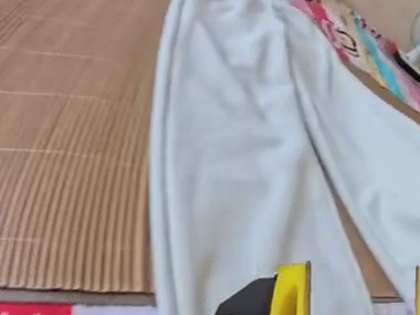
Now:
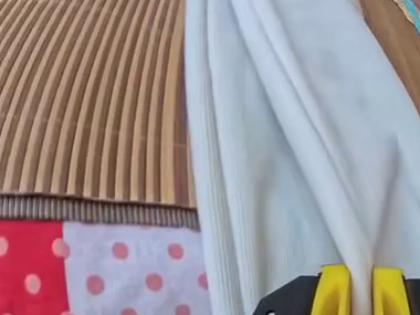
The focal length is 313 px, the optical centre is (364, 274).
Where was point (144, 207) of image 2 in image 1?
[122, 294]
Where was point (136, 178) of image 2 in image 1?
[118, 274]
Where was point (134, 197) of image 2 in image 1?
[116, 287]
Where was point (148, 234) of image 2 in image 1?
[125, 311]
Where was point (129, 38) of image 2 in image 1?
[106, 173]
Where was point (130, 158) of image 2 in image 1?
[111, 262]
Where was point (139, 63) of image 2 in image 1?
[114, 192]
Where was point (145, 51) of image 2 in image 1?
[117, 182]
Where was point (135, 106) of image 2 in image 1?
[113, 225]
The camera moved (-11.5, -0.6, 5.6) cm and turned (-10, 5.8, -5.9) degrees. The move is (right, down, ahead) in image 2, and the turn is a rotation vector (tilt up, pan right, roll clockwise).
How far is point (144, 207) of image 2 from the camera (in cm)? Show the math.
Same point in image 1: (122, 294)
Lens distortion: too large to triangulate
Estimated depth: about 15.0 cm
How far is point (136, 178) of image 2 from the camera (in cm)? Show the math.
Same point in image 1: (118, 274)
Lens distortion: too large to triangulate
Estimated depth: about 14.8 cm
